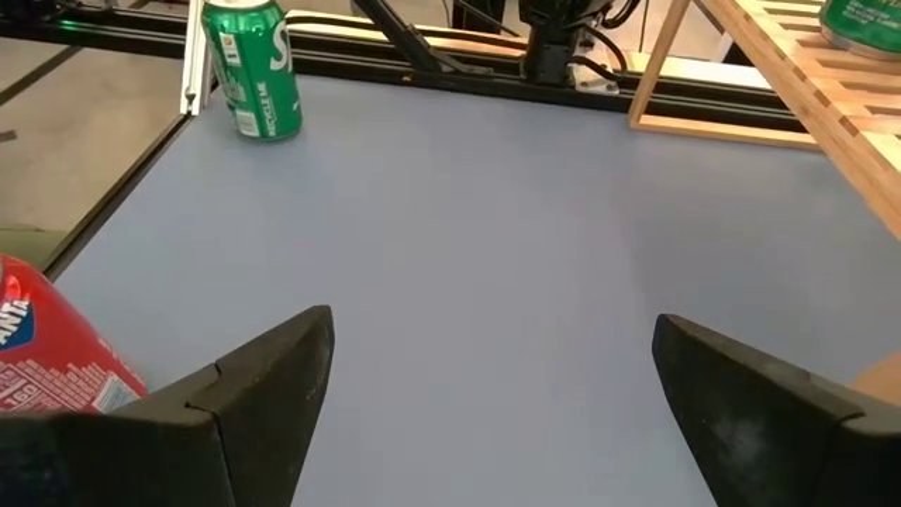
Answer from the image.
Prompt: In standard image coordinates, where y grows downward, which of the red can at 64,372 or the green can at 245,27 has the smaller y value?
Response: The green can

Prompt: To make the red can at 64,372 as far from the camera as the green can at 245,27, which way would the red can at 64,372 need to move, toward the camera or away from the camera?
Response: Away from the camera

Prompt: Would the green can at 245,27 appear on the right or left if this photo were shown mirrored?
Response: Right

